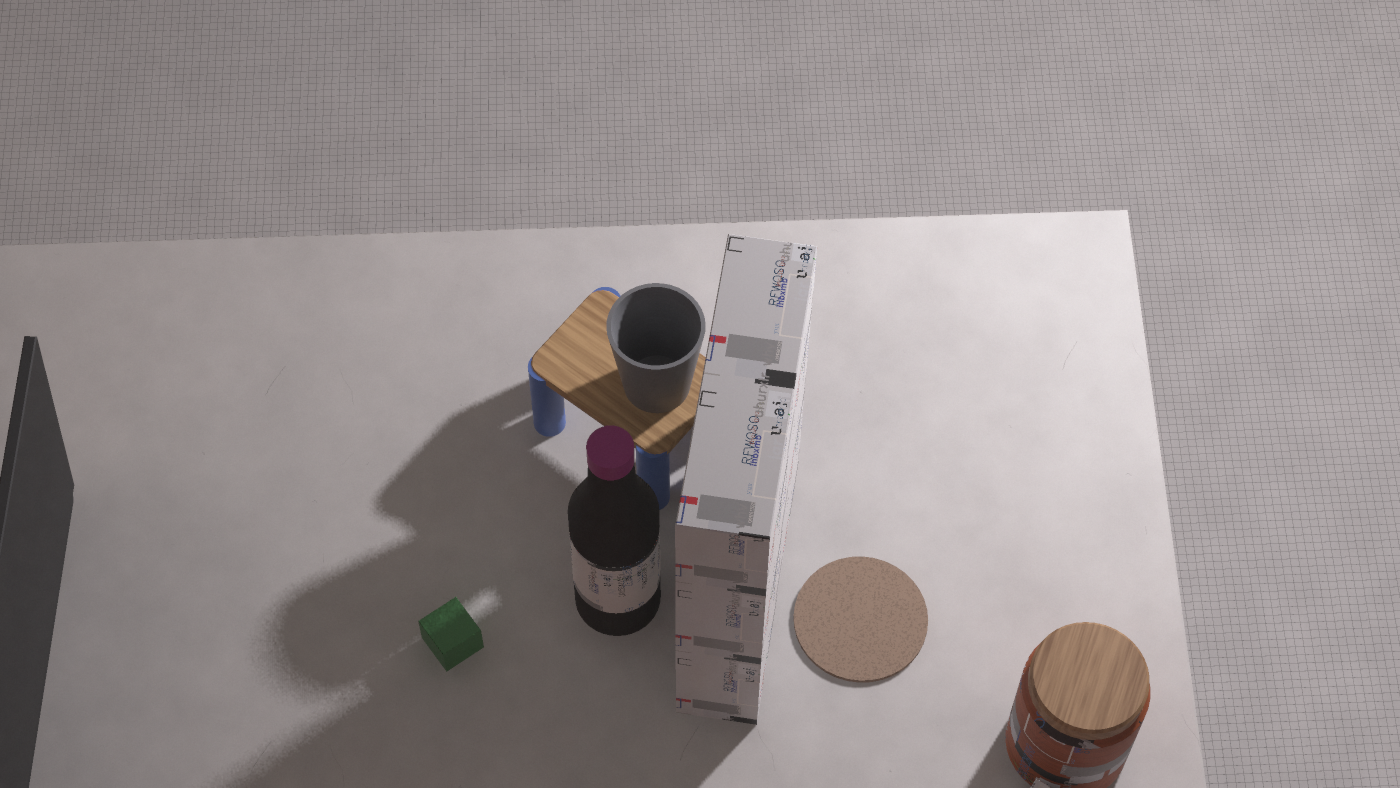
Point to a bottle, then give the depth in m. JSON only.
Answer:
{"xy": [614, 538], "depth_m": 1.704}

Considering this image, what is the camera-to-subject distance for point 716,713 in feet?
5.89

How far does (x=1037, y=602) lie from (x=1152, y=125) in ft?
3.81

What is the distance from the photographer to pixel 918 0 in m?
2.97

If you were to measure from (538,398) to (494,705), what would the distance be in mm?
217

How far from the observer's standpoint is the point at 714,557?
5.162 ft

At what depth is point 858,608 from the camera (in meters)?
1.84

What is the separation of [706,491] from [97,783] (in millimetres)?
512

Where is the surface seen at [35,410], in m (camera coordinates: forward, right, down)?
(1.700, -0.427, 0.011)

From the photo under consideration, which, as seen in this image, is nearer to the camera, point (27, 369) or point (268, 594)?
point (27, 369)

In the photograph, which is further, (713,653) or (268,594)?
(268,594)

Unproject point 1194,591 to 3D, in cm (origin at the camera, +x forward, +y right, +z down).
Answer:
(263.0, 49.2, 19.6)

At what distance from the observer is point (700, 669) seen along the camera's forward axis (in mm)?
1732

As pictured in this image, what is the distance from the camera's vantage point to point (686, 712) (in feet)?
5.92

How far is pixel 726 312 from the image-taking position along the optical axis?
1610 mm

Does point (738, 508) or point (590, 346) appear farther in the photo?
point (590, 346)

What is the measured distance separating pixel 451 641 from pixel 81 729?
0.849 feet

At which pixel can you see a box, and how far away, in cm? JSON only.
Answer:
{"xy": [741, 477], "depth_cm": 155.7}

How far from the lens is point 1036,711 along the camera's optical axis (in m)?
1.70
